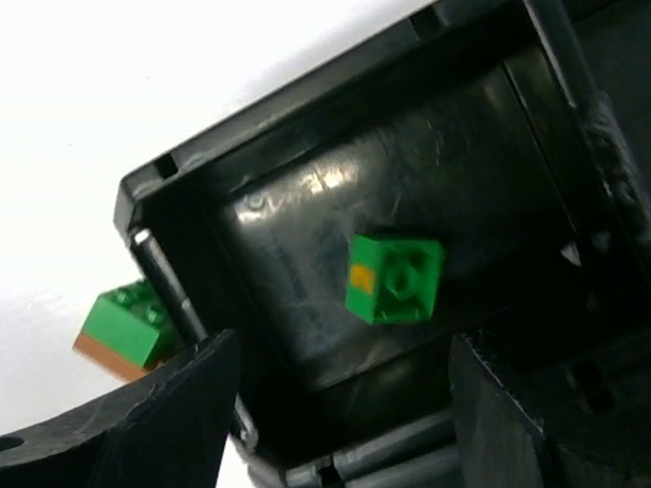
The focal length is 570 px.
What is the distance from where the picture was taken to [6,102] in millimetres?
275

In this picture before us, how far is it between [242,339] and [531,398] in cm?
16.5

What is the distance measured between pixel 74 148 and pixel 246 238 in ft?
0.30

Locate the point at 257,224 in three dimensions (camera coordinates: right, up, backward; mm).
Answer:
(-30, 8, -257)

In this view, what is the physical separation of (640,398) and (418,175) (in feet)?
0.40

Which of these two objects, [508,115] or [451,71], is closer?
[451,71]

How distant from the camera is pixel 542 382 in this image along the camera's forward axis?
0.16 meters

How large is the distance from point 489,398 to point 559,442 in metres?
0.02

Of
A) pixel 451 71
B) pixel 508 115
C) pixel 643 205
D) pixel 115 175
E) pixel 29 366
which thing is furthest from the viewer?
pixel 29 366

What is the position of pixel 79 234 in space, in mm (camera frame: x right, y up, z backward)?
(-117, 4, -276)

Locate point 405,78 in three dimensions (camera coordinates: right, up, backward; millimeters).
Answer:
(27, 54, -187)

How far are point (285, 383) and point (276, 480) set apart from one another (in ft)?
0.20

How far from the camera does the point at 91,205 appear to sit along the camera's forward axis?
274 mm

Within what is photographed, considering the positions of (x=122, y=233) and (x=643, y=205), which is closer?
(x=643, y=205)

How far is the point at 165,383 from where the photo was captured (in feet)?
0.34

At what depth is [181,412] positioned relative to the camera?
0.10m

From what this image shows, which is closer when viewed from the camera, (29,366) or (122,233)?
(122,233)

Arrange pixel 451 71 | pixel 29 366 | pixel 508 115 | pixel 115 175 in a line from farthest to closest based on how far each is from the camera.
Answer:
1. pixel 29 366
2. pixel 115 175
3. pixel 508 115
4. pixel 451 71

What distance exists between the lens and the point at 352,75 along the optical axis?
0.541ft

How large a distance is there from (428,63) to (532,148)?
0.243 feet

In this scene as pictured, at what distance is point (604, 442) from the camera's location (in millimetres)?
74

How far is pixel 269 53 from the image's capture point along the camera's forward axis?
0.822ft

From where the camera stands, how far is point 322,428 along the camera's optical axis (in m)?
0.24
